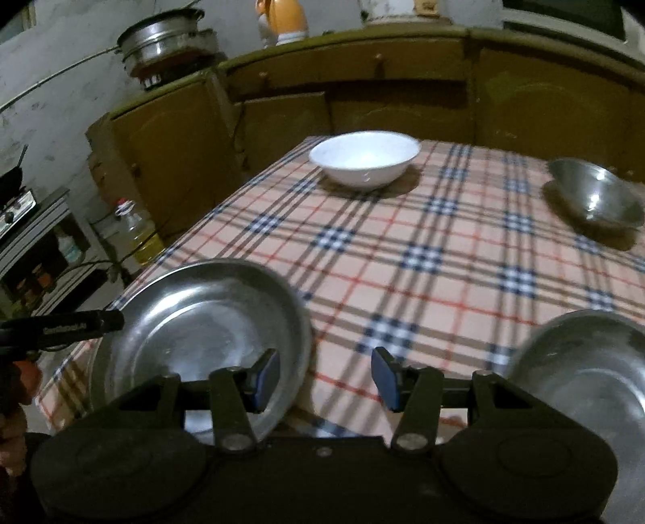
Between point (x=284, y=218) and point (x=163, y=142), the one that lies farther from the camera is point (x=163, y=142).
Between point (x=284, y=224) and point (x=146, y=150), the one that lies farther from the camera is point (x=146, y=150).
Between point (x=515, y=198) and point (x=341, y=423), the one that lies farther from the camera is point (x=515, y=198).
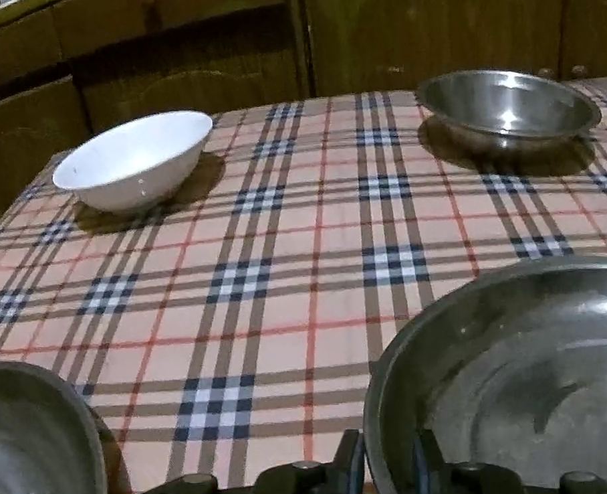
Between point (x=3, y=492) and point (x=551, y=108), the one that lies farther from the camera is point (x=551, y=108).
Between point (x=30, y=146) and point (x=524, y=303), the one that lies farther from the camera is point (x=30, y=146).
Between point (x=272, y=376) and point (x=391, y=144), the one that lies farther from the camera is point (x=391, y=144).
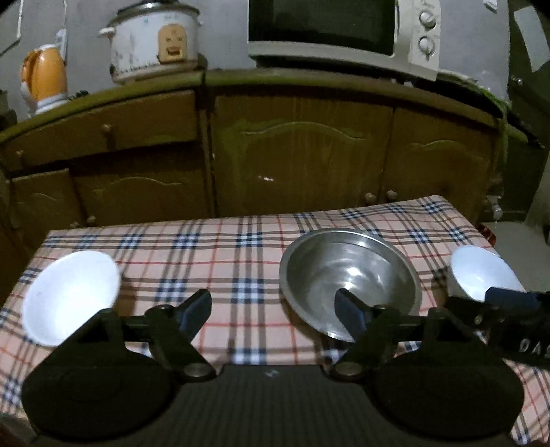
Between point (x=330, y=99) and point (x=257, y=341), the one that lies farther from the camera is point (x=330, y=99).
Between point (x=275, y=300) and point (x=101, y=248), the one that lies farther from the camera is point (x=101, y=248).
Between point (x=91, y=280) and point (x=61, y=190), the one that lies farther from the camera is point (x=61, y=190).
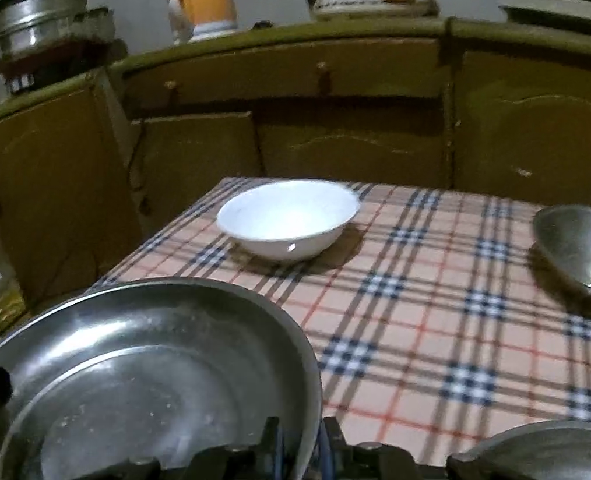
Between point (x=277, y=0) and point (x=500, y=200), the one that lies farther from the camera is point (x=277, y=0).
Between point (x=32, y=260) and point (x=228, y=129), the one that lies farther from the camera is point (x=32, y=260).
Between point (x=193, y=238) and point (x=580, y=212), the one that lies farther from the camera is point (x=193, y=238).
